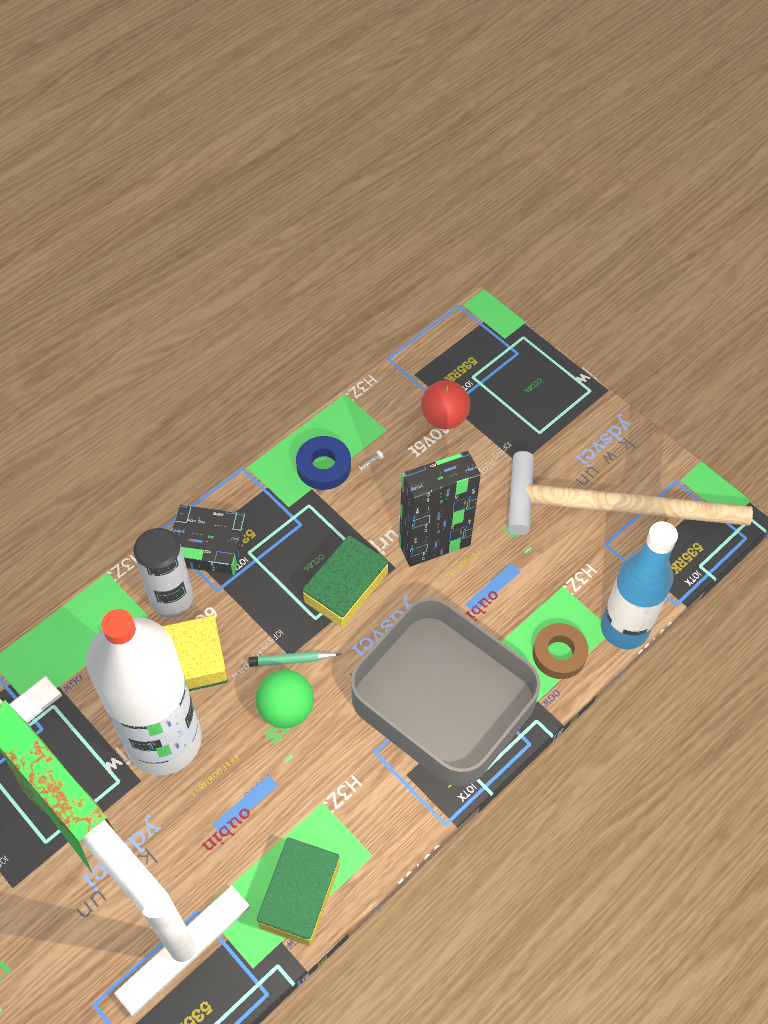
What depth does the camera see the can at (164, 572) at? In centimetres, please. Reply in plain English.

From the viewpoint of this photo, the can at (164, 572) is 143 cm away.

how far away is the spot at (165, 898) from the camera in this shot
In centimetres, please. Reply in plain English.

The depth of the spot at (165, 898) is 115 cm.

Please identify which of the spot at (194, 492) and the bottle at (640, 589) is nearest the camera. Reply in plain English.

From the camera's viewpoint, the closer of the spot at (194, 492) and the bottle at (640, 589) is the bottle at (640, 589).

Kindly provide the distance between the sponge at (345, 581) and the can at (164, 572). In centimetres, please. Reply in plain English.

Measured point to point, the sponge at (345, 581) and the can at (164, 572) are 22 cm apart.

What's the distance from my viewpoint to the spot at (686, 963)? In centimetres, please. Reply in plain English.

The distance between the lens and the spot at (686, 963) is 211 cm.

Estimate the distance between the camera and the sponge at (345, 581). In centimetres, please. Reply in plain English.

The sponge at (345, 581) is at a depth of 152 cm.

